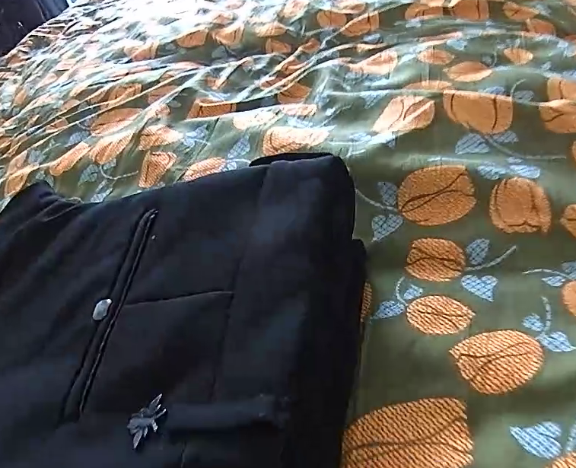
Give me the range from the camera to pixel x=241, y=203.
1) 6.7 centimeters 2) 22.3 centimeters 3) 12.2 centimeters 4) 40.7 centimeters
2)
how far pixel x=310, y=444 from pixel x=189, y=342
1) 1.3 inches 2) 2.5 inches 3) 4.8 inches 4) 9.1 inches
2)
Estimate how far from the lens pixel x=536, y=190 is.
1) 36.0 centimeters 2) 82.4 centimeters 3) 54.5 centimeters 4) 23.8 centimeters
4)
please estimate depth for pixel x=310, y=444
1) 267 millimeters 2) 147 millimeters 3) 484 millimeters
2)
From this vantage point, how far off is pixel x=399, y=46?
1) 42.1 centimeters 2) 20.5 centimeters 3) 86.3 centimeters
1)
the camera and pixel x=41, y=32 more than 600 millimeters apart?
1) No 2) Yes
2)
